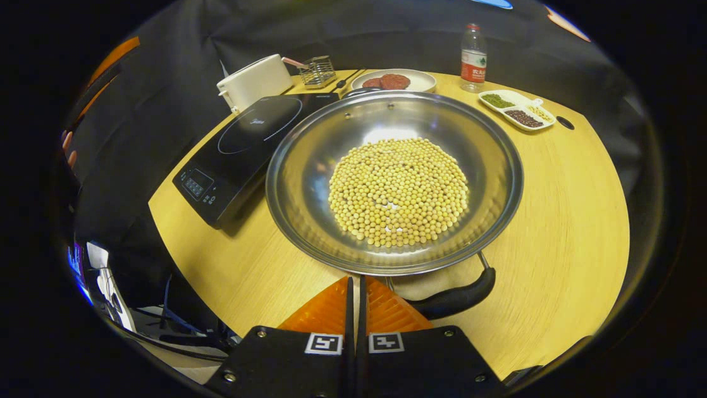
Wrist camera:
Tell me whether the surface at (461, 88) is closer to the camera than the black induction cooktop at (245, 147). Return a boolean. false
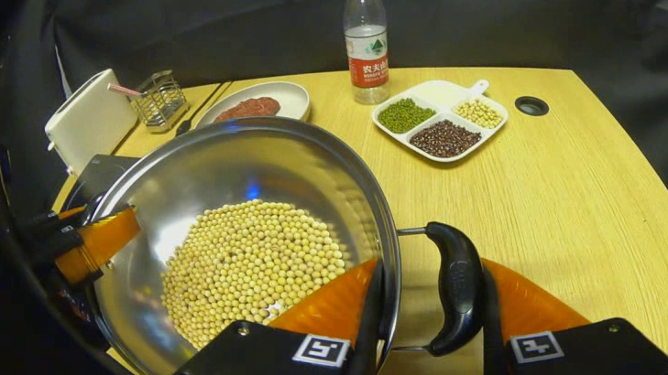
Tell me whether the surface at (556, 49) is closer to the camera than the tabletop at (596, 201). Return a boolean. false
